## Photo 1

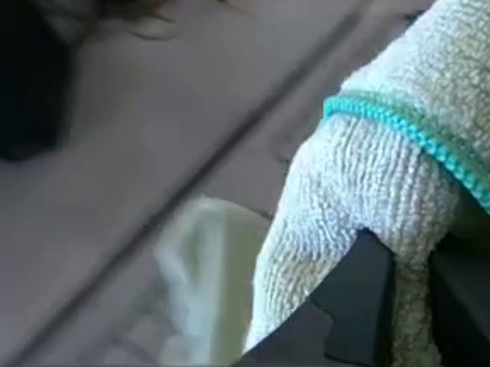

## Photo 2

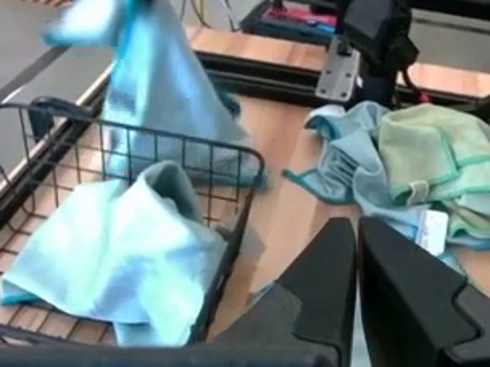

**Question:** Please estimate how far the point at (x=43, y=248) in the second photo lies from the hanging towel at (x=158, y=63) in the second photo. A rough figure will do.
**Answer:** Close to 21cm.

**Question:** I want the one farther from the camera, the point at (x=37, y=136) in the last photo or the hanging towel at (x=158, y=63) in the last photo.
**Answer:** The farther one is the point at (x=37, y=136) in the last photo.

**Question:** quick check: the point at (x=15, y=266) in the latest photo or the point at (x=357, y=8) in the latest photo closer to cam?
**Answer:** The point at (x=15, y=266) in the latest photo.

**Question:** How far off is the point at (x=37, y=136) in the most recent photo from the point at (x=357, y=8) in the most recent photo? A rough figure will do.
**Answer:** Around 44cm.

